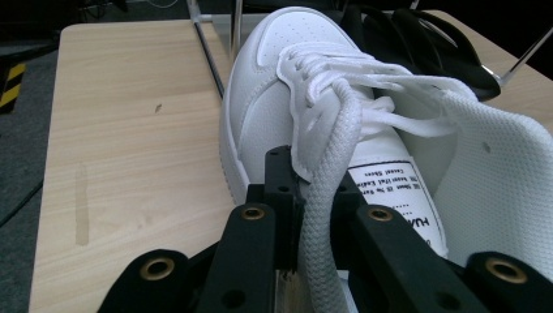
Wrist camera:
Calculate the distance from the surface at (4, 91) to the surface at (137, 159). Report lengths in centimetres. Format: JSON -> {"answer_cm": 133.4}
Which one's nearer, the surface at (82, 269) or the surface at (174, 68)? Format: JSON -> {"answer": "surface at (82, 269)"}
Out of the surface at (458, 171) and the surface at (52, 271), which is closer in? Format: JSON -> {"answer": "surface at (458, 171)"}
Calculate the distance from the surface at (125, 197) to the surface at (82, 269). Report lengths in centimetres. Format: JSON -> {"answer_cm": 6.7}
what depth is the surface at (125, 197) at
Report lengths in centimetres. Format: JSON -> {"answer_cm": 26.2}
Camera-to-surface at (4, 91) range? Report lengths in centimetres. Format: JSON -> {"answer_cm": 115.8}
The surface at (137, 159) — depth? Report lengths in centimetres. Format: JSON -> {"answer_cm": 29.0}
